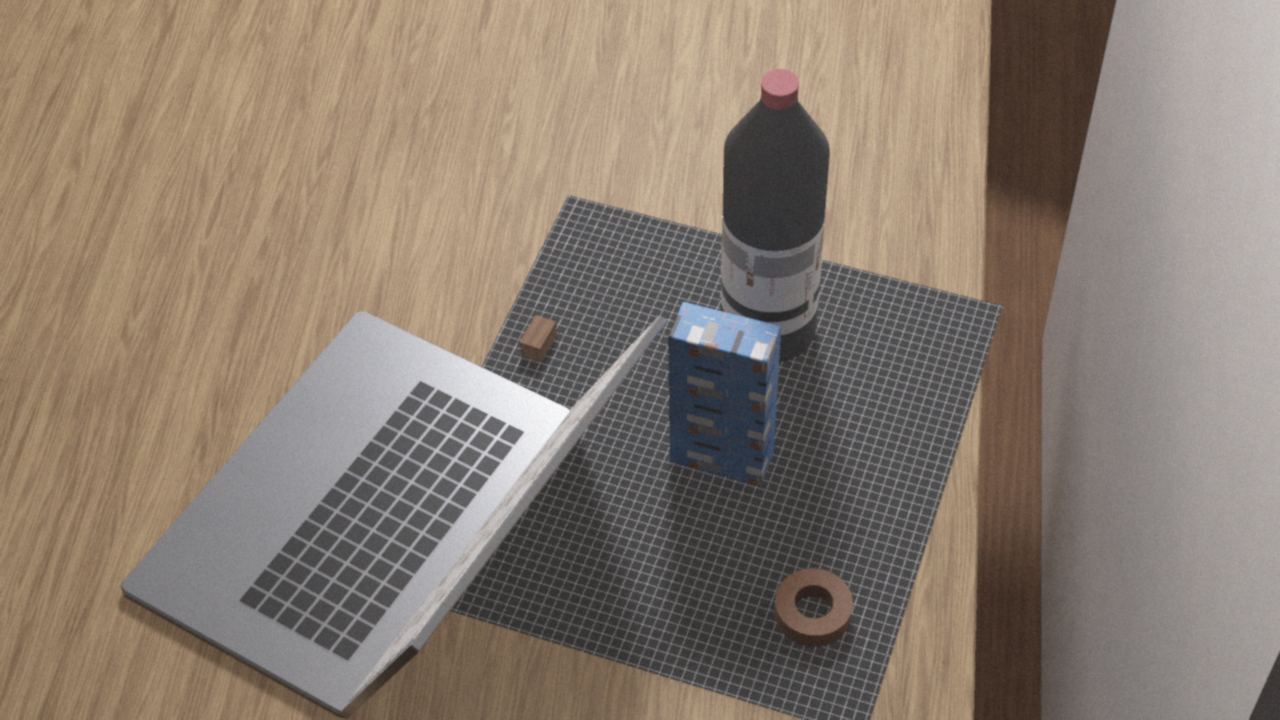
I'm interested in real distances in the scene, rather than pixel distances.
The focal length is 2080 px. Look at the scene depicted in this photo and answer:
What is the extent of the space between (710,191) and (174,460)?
1.863 ft

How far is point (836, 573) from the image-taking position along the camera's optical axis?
1.74 m

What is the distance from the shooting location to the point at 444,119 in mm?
2068

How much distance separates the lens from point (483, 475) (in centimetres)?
179.0

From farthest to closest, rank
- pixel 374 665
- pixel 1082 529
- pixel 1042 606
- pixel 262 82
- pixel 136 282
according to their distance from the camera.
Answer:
pixel 1042 606, pixel 1082 529, pixel 262 82, pixel 136 282, pixel 374 665

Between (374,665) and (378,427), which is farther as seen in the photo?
(378,427)

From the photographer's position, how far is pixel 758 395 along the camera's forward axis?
5.543ft

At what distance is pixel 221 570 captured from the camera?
5.697ft

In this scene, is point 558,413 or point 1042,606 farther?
point 1042,606

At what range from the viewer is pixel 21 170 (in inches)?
80.16

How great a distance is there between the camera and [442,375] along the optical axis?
185.7cm

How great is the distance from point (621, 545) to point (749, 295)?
245 mm

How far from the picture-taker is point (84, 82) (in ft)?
6.92

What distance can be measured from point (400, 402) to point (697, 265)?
12.32 inches

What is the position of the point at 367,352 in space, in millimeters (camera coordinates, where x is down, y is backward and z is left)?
(-7, -1874, 246)

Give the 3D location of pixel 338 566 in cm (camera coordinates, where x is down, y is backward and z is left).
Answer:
(17.3, -173.5, 25.2)

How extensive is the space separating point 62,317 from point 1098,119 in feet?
4.13
